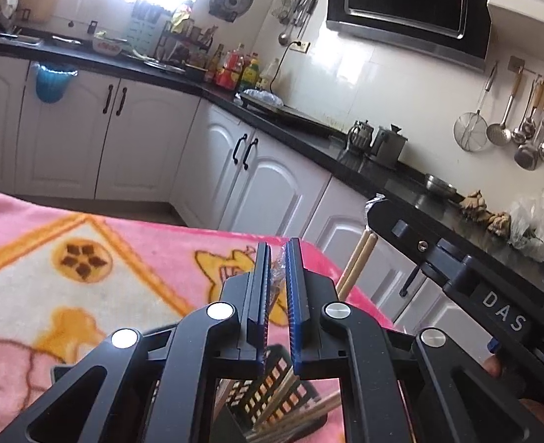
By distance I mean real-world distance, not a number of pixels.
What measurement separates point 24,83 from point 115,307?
3.490 ft

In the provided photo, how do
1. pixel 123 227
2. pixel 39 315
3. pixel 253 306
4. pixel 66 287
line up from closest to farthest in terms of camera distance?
pixel 253 306 < pixel 39 315 < pixel 66 287 < pixel 123 227

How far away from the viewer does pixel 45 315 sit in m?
0.265

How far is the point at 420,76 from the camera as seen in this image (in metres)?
1.153

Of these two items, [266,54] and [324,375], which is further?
[266,54]

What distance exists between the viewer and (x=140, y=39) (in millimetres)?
1415

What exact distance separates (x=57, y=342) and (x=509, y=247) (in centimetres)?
111.4

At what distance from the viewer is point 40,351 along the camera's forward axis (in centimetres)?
22.6

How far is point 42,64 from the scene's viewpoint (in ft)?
2.609

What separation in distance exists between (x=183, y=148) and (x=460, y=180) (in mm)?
1288

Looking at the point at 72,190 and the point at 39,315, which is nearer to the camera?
the point at 39,315

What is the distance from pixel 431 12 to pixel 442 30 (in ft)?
0.298

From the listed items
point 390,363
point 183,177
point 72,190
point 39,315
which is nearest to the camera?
point 390,363

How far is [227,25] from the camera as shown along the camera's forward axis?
1674mm

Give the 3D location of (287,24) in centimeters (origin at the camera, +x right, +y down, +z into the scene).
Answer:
(10.1, -125.1, 166.6)

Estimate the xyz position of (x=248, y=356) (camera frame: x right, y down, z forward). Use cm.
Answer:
(-0.6, 3.3, 6.9)

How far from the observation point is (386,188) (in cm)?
76.9

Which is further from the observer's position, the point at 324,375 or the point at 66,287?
the point at 66,287

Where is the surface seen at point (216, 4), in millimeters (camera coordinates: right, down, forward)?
(-355, -1342, 1544)

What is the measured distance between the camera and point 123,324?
12.50 inches

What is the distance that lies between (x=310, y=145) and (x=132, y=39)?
4.278ft

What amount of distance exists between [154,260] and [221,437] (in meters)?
0.317

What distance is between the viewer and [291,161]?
3.237 ft
